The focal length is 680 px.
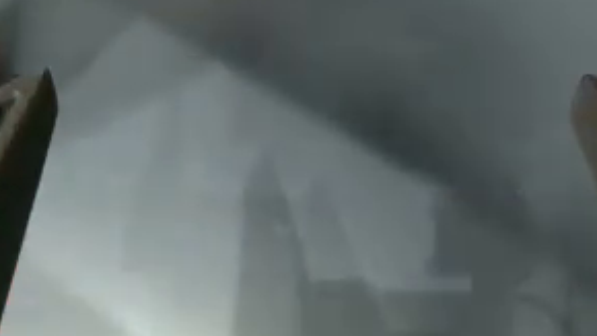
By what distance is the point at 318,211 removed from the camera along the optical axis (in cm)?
24.7

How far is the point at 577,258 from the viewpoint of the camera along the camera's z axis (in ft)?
0.778

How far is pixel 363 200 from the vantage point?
24.8 centimetres

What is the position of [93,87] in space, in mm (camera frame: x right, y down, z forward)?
(-84, -33, 270)

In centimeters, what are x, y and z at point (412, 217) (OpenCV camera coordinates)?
(4.1, 1.7, 24.5)

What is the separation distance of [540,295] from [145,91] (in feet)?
0.543

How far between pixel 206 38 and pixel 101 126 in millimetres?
57

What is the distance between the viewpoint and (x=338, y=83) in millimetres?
266

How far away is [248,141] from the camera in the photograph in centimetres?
25.9

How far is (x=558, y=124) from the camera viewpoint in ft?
0.839

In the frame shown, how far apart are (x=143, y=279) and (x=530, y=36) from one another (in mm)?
178

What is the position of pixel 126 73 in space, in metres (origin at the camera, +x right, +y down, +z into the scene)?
(-0.071, -0.039, 0.272)

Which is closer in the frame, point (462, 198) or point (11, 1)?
point (462, 198)

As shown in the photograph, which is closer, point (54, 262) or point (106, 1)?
point (54, 262)

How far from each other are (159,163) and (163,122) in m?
0.017

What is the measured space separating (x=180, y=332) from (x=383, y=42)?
0.137m

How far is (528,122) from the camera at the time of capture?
256 mm

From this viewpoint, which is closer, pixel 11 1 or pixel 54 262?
pixel 54 262

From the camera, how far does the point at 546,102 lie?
0.850 feet

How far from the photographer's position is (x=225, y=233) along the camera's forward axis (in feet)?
0.803

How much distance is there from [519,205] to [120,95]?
15.9 cm
